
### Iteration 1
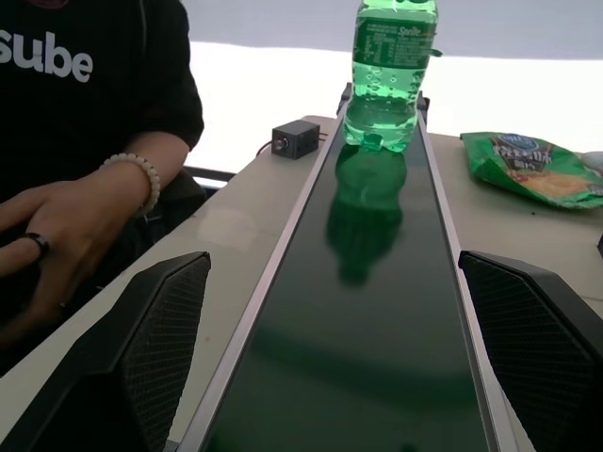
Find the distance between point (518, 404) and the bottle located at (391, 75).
The 3D distance between point (518, 404) and the bottle located at (391, 75) comes to 260 millimetres.
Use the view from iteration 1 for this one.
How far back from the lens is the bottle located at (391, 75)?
The scene depth at the bottle located at (391, 75) is 284 millimetres.

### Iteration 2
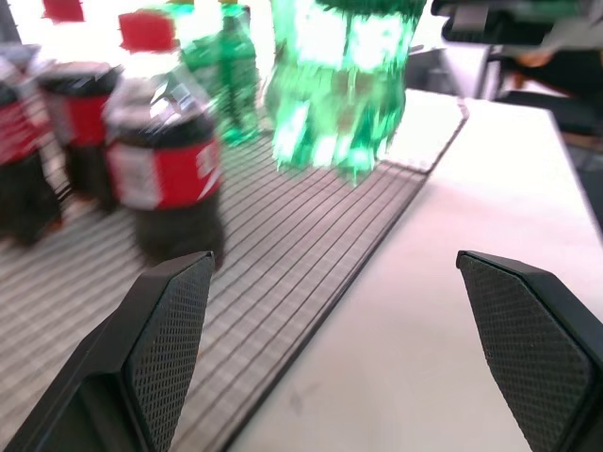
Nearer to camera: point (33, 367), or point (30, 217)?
Checking point (33, 367) against point (30, 217), the one with less depth is point (33, 367).
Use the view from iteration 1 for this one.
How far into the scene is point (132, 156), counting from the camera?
In camera coordinates, point (132, 156) has a depth of 408 millimetres.
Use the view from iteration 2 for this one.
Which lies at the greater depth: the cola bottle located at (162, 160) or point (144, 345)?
When the cola bottle located at (162, 160) and point (144, 345) are compared by camera distance, the farther is the cola bottle located at (162, 160).
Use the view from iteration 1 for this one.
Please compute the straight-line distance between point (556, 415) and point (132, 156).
In the real scene, point (556, 415) and point (132, 156) are separated by 428 millimetres, point to point.
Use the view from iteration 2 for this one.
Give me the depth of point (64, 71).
Point (64, 71) has a depth from the camera of 241 millimetres.
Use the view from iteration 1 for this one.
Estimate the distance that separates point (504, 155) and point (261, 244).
A straight line from point (504, 155) to point (261, 244) would be 343 millimetres long.
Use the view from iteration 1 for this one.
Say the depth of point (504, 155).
The distance from the camera to point (504, 155) is 468 millimetres.
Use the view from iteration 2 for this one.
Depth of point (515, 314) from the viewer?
Relative to the camera, point (515, 314) sits at a depth of 77 millimetres.
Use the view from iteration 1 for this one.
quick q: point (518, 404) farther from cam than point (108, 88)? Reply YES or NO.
NO
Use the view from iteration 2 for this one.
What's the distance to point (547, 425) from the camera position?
The distance from the camera to point (547, 425) is 67 millimetres.
